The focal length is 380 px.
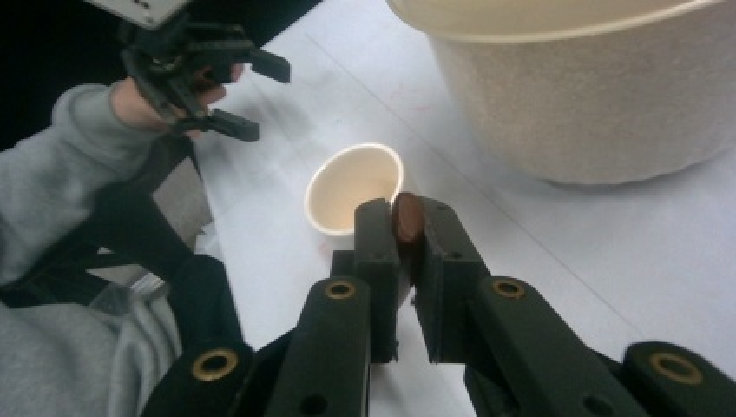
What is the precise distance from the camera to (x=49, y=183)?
1.293 feet

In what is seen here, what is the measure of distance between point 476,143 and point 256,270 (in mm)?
204

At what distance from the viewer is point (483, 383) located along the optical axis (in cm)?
7.0

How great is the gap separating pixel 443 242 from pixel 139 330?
0.408 m

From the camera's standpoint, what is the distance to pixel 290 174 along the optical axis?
36.0cm

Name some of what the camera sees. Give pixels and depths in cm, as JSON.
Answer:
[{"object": "cup", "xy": [356, 186], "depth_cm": 24.9}, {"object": "grey sleeve", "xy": [78, 164], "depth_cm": 39.7}]

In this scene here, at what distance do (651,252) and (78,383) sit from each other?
0.441 metres

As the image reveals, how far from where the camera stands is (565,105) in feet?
0.523

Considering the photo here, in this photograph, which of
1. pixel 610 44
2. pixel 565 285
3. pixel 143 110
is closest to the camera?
pixel 610 44

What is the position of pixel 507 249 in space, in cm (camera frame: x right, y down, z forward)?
(8.6, 2.5, 23.0)

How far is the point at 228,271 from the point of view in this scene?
32.8 cm

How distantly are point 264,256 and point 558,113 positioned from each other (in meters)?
0.244

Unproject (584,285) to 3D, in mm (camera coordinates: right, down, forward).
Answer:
(116, 42, 201)

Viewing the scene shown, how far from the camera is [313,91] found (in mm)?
417

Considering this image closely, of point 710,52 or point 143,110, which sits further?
point 143,110

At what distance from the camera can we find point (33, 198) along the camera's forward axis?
39.3 centimetres

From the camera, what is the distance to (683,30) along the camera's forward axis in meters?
0.123

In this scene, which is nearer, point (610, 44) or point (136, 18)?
point (610, 44)
